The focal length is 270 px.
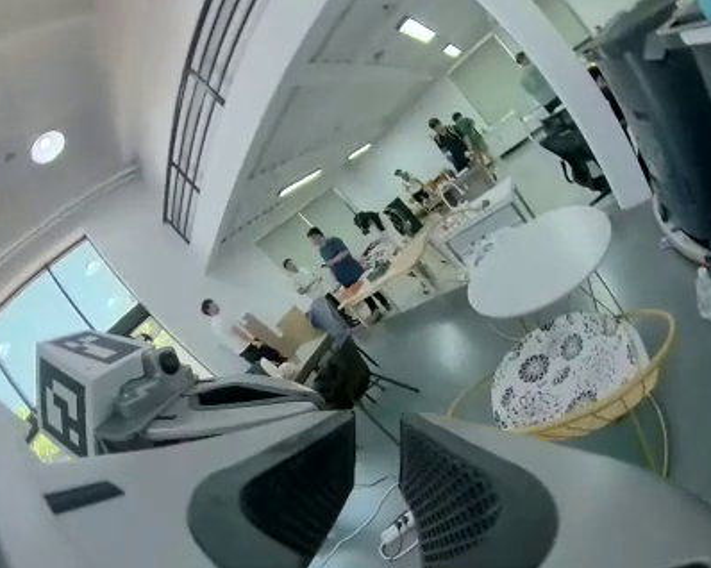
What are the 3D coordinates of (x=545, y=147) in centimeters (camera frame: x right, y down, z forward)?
(157.7, -116.1, 181.3)

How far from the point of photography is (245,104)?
98.07 inches

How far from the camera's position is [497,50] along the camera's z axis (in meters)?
4.169

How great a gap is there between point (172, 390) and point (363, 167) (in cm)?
635.5

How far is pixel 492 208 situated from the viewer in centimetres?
200.6

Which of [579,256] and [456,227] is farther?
[456,227]

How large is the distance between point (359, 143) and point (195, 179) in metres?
3.326

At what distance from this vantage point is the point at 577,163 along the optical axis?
1.807m

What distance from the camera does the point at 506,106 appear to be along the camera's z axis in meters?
4.749

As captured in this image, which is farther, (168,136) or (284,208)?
(284,208)

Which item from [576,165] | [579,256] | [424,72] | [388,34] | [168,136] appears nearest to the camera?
[579,256]

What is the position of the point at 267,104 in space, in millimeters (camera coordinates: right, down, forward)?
(-924, -1816, 2419)

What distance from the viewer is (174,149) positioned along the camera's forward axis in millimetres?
3516

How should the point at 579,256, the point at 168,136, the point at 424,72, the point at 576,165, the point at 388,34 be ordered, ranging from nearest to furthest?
the point at 579,256, the point at 576,165, the point at 388,34, the point at 168,136, the point at 424,72

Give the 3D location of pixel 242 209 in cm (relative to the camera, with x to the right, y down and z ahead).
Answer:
(-207.9, -134.4, 470.9)

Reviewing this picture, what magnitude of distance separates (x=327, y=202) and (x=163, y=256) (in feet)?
11.823

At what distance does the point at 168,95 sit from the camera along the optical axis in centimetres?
289.6

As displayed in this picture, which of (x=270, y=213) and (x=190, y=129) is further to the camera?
(x=270, y=213)

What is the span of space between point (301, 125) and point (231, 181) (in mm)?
1351

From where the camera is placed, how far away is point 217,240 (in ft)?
15.005

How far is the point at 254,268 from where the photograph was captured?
5666 millimetres

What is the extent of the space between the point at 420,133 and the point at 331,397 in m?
5.623

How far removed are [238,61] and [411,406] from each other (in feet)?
12.111
